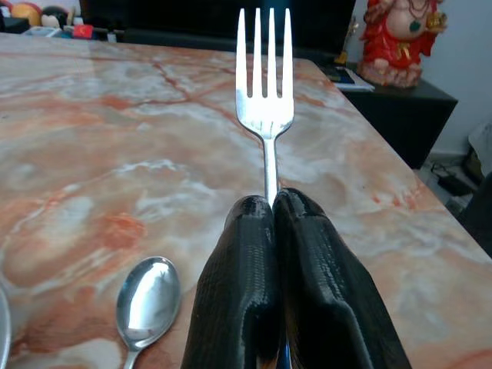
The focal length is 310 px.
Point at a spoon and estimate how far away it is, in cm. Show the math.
Position in the image: (148, 298)
Endpoints: (116, 312), (177, 312)
Size in the image = 177 − 116 = 61 px
Actual size ≈ 3.9 cm
Depth = focal length × actual size ÷ size in the image = 310 × 3.9 ÷ 61 = 19.8 cm
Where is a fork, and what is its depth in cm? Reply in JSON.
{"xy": [265, 115], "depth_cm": 13.2}
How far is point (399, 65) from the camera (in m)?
1.237
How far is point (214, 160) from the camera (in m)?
0.372
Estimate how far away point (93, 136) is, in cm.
39.0
